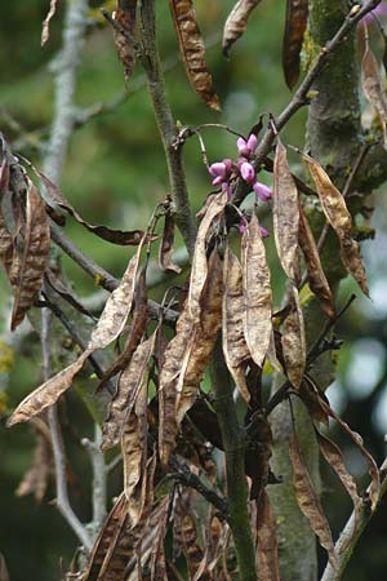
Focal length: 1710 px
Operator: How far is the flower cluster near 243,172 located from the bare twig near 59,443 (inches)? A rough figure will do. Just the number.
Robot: 14
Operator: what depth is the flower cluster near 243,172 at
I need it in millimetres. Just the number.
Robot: 939
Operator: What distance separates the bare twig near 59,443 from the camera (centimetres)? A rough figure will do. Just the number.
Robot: 123
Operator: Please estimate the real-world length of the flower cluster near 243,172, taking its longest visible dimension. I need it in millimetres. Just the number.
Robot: 57
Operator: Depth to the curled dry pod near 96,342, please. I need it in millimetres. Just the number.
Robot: 930
